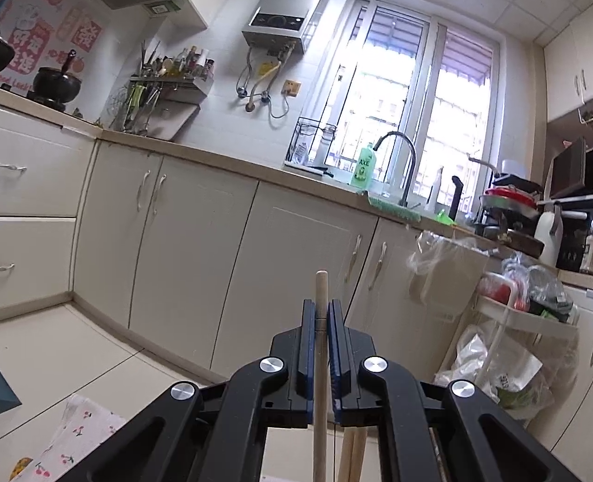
> Is the camera closer to pixel (x=506, y=34) than to pixel (x=520, y=178)? Return a boolean.
false
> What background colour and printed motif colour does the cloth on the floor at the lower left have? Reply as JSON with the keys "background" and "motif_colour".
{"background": "white", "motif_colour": "red"}
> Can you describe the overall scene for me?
This is a kitchen seen from near the floor, with pale cabinets running under a long countertop and a bright window above the faucet. A black pot sits at the left, while cookware is piled on the right near a white rack with plastic bags. In front, a black two-jawed gripper is closed around an upright wooden stick.
> Given pixel (x=504, y=386) and the kitchen cabinets at pixel (x=189, y=240), return the one closer to the camera.
Pixel (x=504, y=386).
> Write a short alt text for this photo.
A low view of a kitchen with a black gripper holding a wooden stick in the foreground.
> Find the distance between the kitchen cabinets at pixel (x=189, y=240) and pixel (x=401, y=72).
155.6 cm or so.
